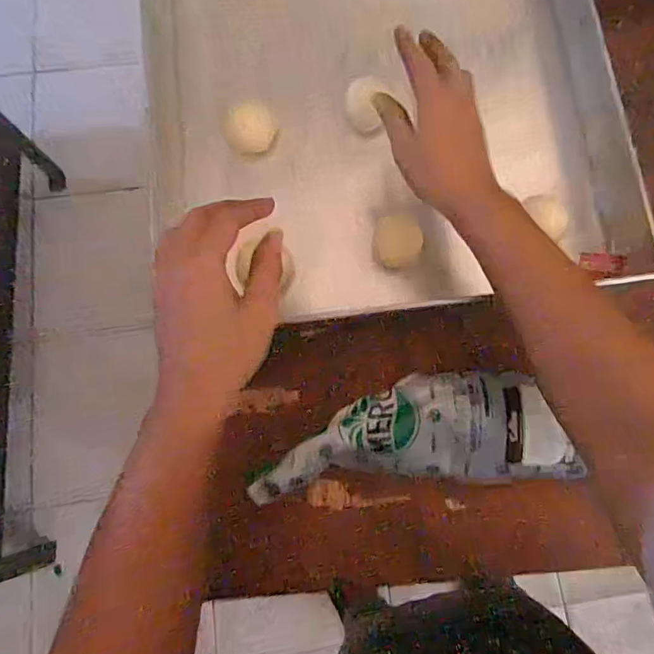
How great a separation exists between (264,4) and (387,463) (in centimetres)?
49.0

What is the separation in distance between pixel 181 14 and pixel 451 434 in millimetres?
482

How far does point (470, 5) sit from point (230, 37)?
262 mm

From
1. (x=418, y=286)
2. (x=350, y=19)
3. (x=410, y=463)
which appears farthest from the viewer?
(x=350, y=19)

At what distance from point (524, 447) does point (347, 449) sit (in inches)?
5.47

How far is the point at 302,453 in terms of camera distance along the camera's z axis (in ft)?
1.271

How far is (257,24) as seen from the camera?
55.2cm

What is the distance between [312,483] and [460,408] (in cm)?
12.7

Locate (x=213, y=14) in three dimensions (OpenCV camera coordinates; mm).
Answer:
(-111, -319, 536)

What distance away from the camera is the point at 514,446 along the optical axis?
0.379 meters

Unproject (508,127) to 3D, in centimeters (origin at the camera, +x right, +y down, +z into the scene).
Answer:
(20.8, -22.4, 55.1)

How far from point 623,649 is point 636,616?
29mm

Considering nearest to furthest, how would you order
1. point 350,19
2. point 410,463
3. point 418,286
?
point 410,463
point 418,286
point 350,19

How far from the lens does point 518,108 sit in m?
0.541

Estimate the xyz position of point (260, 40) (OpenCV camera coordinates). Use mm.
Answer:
(-67, -308, 557)

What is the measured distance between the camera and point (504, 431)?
1.245ft

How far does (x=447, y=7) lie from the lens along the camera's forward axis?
1.796 ft

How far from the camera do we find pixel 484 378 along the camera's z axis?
0.389 metres

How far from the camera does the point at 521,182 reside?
550 millimetres

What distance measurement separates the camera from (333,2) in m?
0.557

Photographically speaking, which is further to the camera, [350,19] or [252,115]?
[350,19]
